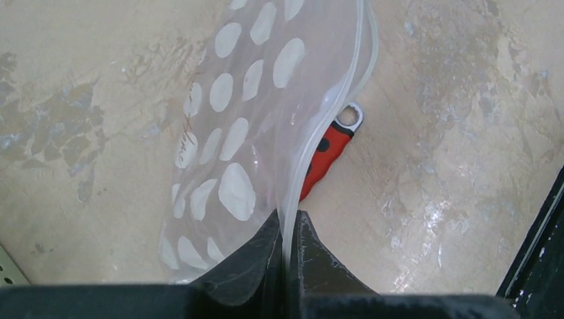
**Question:** Checking: how far is point column 57, row 89 from my camera right now? Report lengths in metres. Tell me briefly.
**Answer:** Estimated at 0.367 m.

**Question:** Camera-to-point column 557, row 188 range? Report lengths in metres. Tell me briefly.
**Answer:** Roughly 0.335 m from the viewpoint.

**Question:** How far does point column 50, row 182 lie from the point of view of this shot? Report lengths in metres. Tell me briefly.
**Answer:** Its depth is about 0.351 m.

**Question:** So how far away from us is point column 357, row 165 in this picture? Report lengths in metres. Tell me briefly.
**Answer:** Roughly 0.346 m.

